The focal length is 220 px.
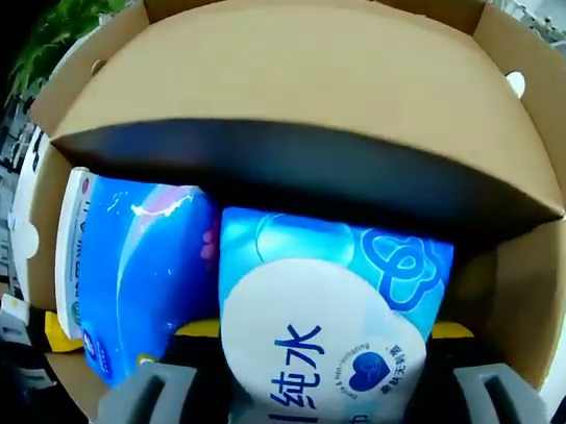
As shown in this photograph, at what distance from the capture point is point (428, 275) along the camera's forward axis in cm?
6.6

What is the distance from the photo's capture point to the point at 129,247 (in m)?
0.084

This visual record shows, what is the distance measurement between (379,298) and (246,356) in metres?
0.053

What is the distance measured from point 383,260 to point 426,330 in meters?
0.036

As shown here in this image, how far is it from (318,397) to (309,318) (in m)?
0.035

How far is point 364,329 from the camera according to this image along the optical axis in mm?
65

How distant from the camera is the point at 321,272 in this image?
7.2cm

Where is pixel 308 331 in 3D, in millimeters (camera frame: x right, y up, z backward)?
(8, -41, -67)

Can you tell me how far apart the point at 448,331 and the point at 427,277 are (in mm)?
36

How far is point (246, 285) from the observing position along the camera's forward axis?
7.5 centimetres

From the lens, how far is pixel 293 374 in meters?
0.064

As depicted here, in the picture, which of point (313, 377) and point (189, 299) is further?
point (189, 299)

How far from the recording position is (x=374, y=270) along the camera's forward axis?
2.76 inches

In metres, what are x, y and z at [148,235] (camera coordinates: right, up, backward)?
(-0.060, -0.010, -0.084)

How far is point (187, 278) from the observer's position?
88 millimetres

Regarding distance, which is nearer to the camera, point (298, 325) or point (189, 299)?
point (298, 325)

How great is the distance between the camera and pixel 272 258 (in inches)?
2.99

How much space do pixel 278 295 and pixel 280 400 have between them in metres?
0.045

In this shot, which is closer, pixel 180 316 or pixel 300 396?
pixel 300 396

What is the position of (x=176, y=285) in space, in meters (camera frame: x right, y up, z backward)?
(-0.048, -0.032, -0.085)
